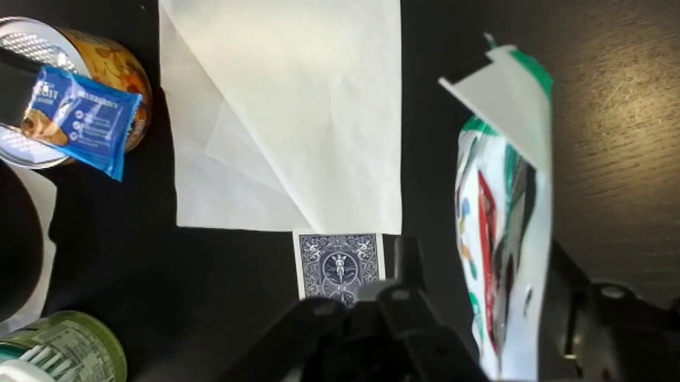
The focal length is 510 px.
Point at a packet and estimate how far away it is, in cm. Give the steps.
Location: (79, 113)
Endpoints: (29, 105), (126, 136)
Apparent size = √((126 - 29)² + (136 - 105)²) = 102 px
Physical size ≈ 5.9 cm
Depth = focal length × physical size / apparent size = 510 × 5.9 / 102 = 29.5 cm
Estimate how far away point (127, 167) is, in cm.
36.6
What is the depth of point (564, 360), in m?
0.344
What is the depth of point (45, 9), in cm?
35.1
